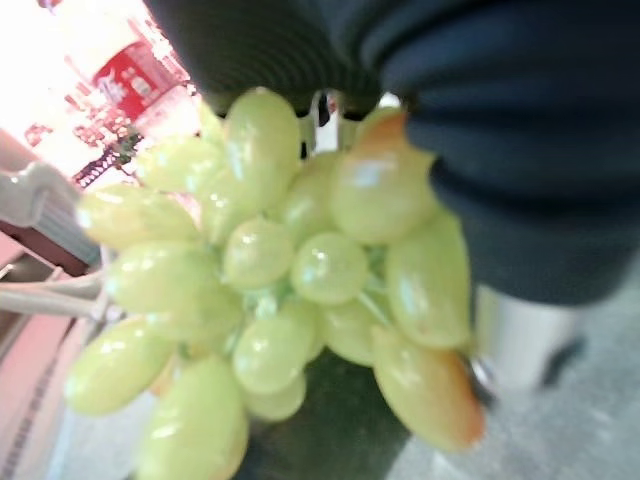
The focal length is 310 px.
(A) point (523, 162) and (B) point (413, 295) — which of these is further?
(B) point (413, 295)

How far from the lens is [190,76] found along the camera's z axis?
0.257 feet

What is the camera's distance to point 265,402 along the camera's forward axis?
9.8 cm

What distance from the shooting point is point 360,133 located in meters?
0.088

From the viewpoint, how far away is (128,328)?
9.7 cm

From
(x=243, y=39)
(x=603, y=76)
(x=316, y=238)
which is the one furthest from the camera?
(x=316, y=238)

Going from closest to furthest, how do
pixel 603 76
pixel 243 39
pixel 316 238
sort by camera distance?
pixel 603 76 → pixel 243 39 → pixel 316 238

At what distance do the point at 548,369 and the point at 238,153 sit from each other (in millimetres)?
88

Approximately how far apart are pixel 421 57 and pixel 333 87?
35 millimetres

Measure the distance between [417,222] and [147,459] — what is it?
0.094 metres

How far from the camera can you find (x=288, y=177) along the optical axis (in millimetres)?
89

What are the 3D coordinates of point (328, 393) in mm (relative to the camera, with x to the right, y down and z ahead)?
(1, 50, 113)

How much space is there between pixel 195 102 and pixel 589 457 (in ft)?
1.062

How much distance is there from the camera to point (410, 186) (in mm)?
70

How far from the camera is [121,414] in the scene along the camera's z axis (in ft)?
0.534

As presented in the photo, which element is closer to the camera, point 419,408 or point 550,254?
point 550,254

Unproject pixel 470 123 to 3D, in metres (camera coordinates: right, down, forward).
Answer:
(0.023, -0.021, 0.049)

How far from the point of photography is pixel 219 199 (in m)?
0.092

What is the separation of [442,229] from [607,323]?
0.055m

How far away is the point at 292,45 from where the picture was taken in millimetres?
64

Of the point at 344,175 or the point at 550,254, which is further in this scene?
the point at 344,175

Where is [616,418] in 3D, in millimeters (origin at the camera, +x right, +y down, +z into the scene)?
(69, 38, 72)

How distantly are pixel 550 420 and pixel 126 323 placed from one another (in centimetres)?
12.4
